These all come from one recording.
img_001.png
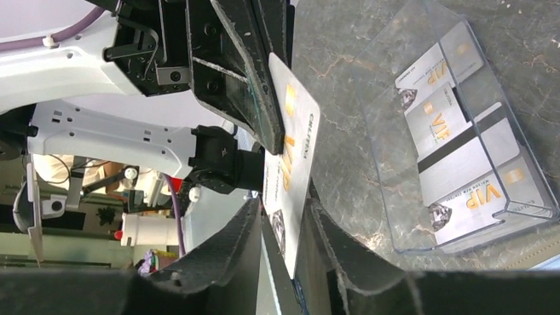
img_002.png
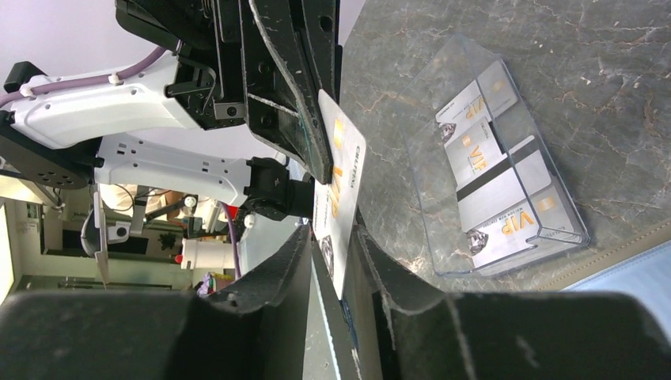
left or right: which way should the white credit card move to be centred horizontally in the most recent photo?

left

